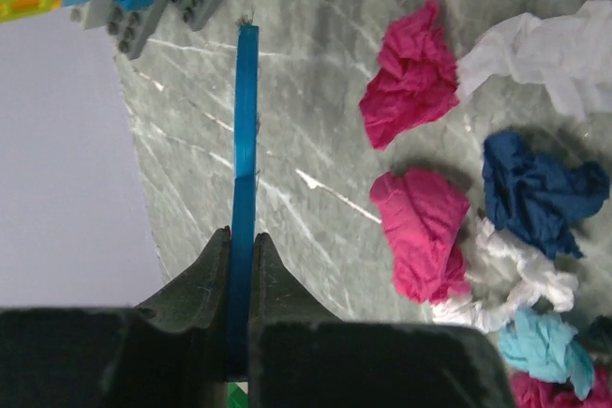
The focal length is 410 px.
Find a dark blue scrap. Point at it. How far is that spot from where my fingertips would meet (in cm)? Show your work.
Where the fingertips would meet: at (247, 237), depth ≈ 14.9 cm
Dark blue scrap: at (544, 196), depth ≈ 16.0 cm
Forward = object depth − fingertip depth = 16.0 − 14.9 = 1.1 cm
Right of the fingertips ≈ 11.8 cm
Down from the fingertips ≈ -1.5 cm
Total distance = √(forward² + right² + down²) = √(1.1² + 11.8² + (-1.5)²) = 11.9 cm
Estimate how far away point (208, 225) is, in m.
0.461
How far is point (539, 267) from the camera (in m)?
0.188
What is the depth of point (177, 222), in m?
0.531
